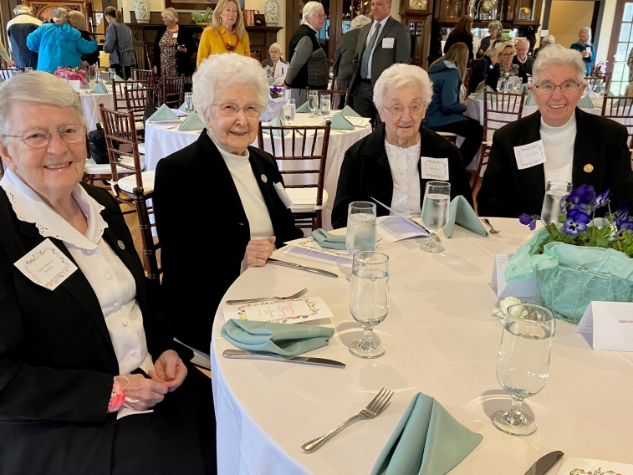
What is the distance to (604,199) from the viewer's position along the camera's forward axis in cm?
130

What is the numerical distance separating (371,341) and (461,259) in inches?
25.0

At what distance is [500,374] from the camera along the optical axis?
37.3 inches

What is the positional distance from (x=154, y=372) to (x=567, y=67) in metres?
2.24

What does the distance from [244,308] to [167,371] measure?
330mm

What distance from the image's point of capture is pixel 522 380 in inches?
36.3

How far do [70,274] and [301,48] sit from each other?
503cm

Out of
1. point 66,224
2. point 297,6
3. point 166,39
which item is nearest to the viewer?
point 66,224

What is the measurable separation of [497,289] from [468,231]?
55 cm

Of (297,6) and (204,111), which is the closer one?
(204,111)

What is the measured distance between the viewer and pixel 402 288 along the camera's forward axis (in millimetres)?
1524

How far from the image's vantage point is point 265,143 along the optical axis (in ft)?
12.2

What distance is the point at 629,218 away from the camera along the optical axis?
1.25 metres

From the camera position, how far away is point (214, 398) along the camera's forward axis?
123 cm

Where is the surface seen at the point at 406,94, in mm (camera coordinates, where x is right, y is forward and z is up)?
(403, 2449, 637)

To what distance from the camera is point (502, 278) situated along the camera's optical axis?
58.2 inches

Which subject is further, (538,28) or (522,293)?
(538,28)

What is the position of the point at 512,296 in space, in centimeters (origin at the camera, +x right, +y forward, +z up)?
(52, 147, -16)

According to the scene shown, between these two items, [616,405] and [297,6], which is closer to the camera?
[616,405]

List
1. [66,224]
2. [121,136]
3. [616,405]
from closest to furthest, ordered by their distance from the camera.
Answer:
[616,405]
[66,224]
[121,136]

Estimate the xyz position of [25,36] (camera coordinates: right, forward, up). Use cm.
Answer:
(-410, 757, 284)

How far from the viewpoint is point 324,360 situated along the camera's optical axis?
114 centimetres

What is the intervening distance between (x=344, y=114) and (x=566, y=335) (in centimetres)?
360
